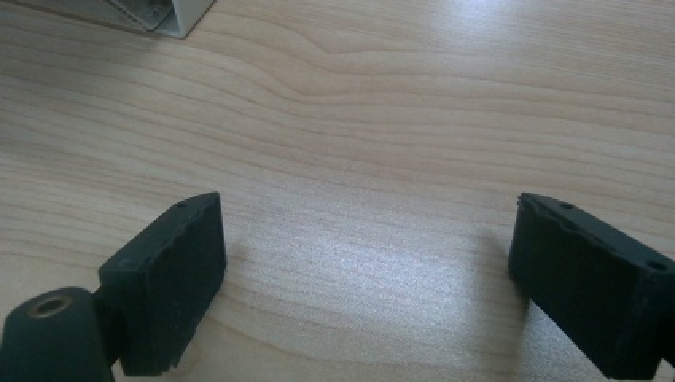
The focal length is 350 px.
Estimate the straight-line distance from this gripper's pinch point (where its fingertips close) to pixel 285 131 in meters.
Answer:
0.041

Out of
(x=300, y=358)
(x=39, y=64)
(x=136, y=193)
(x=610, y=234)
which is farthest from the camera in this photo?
(x=39, y=64)

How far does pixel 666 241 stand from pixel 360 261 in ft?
0.312

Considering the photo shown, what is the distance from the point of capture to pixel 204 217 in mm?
79

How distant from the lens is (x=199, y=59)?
0.143 metres

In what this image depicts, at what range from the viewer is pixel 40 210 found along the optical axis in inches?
4.35

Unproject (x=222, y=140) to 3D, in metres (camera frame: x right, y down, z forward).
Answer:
(-0.041, -0.018, 0.124)

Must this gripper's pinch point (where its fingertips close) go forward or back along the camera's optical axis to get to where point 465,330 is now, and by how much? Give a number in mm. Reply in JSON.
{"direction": "back", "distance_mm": 18}

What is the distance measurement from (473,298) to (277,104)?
0.094 metres

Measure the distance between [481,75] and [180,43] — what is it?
127 mm

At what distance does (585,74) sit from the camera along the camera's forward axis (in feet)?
0.457

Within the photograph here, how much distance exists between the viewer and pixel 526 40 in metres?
0.148

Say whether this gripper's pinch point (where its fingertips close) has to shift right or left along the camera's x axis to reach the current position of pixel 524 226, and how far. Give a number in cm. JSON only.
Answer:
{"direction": "right", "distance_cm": 3.6}

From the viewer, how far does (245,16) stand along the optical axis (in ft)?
0.511

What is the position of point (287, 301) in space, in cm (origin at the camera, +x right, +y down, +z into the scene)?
(-1.4, 3.1, 9.7)

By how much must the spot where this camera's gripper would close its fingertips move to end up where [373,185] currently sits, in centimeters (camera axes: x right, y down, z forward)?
(0.3, -0.8, 0.3)

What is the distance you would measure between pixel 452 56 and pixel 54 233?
0.157 meters

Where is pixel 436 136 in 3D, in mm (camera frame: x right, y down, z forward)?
(36, -20, 124)

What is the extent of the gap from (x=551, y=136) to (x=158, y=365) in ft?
0.449

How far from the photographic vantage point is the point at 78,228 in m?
0.108

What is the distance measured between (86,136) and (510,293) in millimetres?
151

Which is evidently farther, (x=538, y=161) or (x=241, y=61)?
(x=241, y=61)

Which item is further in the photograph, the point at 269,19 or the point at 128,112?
the point at 269,19

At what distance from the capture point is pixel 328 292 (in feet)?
0.324

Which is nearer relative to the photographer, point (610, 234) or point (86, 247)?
point (610, 234)

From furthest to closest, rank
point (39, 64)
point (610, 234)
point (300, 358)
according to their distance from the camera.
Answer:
point (39, 64) > point (300, 358) > point (610, 234)

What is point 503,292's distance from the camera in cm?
9.9
